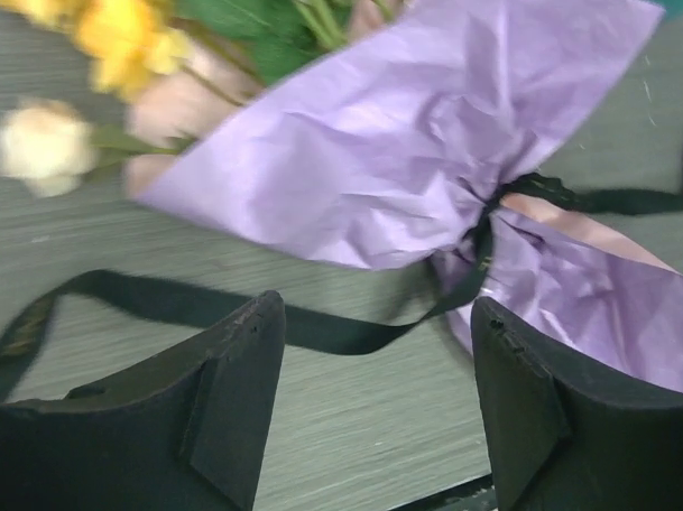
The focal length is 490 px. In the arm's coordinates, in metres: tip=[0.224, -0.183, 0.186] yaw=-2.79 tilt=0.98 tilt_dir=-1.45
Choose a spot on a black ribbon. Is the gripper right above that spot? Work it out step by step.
Black ribbon: pixel (164, 300)
Spot straight below the gripper: (293, 290)
Offset right in the picture: about -0.077 m
Offset up in the picture: about -0.006 m
Picture right, in the arm's axes = (cos(yaw), sin(yaw)) = (cos(-2.79), sin(-2.79)) = (-0.939, -0.344)
Picture up, in the arm's axes = (-sin(yaw), cos(yaw)) = (0.344, -0.939)
Move = offset right * picture right + offset up * picture up = -0.077 * (-0.939, -0.344) + (-0.006) * (0.344, -0.939) = (0.070, 0.032) m
Goal = tip + move = (0.224, -0.183) + (0.070, 0.032) = (0.294, -0.151) m
Length of the move = sqrt(0.070^2 + 0.032^2) = 0.077 m
Lined up (within 0.02 m)? 0.077 >= 0.02, so no
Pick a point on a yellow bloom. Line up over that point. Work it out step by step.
Yellow bloom: pixel (123, 35)
Spot straight below the gripper: (293, 290)
Offset right in the picture: about -0.096 m
Offset up in the picture: about 0.133 m
Picture right, in the arm's axes = (cos(yaw), sin(yaw)) = (cos(-2.79), sin(-2.79)) = (-0.939, -0.344)
Picture up, in the arm's axes = (-sin(yaw), cos(yaw)) = (0.344, -0.939)
Move = offset right * picture right + offset up * picture up = -0.096 * (-0.939, -0.344) + 0.133 * (0.344, -0.939) = (0.136, -0.092) m
Goal = tip + move = (0.224, -0.183) + (0.136, -0.092) = (0.360, -0.275) m
Length of the move = sqrt(0.136^2 + (-0.092)^2) = 0.164 m
Lined up before the move (within 0.02 m)? 0.164 >= 0.02, so no
